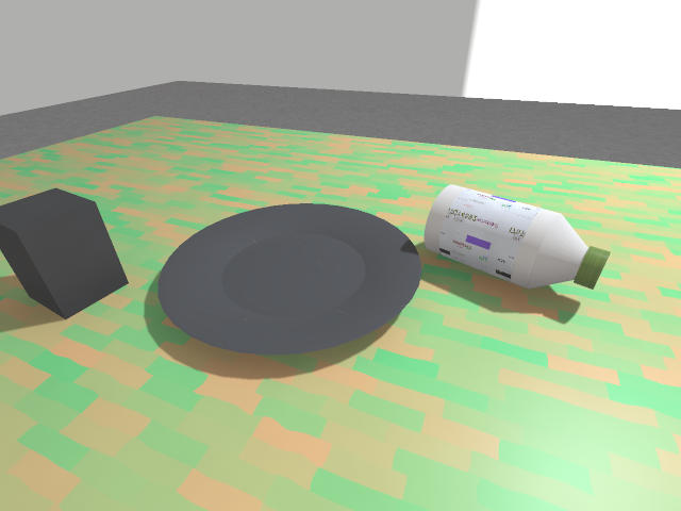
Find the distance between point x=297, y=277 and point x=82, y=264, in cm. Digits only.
16.3
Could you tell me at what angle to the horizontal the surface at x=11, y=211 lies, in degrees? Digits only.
0
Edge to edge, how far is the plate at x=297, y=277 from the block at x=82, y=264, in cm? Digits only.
3.3
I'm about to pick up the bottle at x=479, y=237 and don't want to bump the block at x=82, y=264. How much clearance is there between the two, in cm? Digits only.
25.8
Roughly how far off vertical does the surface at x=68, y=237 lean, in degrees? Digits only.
0
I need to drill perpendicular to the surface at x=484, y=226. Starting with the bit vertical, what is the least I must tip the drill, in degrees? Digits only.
53
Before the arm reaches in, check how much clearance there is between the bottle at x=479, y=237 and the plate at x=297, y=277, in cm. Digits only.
0.9
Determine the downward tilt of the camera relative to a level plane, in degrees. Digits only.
33
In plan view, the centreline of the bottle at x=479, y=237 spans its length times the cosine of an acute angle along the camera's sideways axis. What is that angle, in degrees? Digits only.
41
